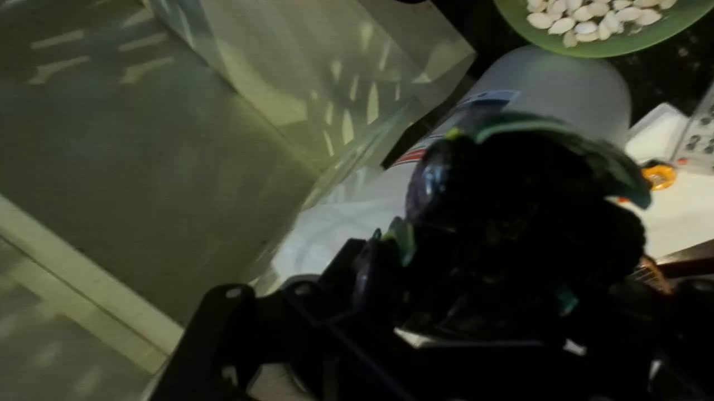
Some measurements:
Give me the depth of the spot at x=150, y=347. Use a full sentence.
The picture puts the spot at x=150, y=347 at a depth of 43.2 cm.
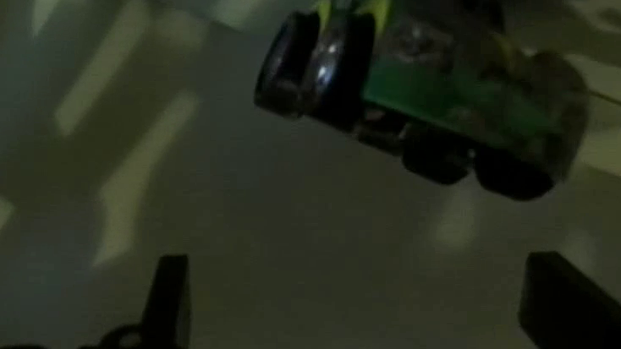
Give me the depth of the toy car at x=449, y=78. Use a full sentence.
The picture puts the toy car at x=449, y=78 at a depth of 13.1 cm.
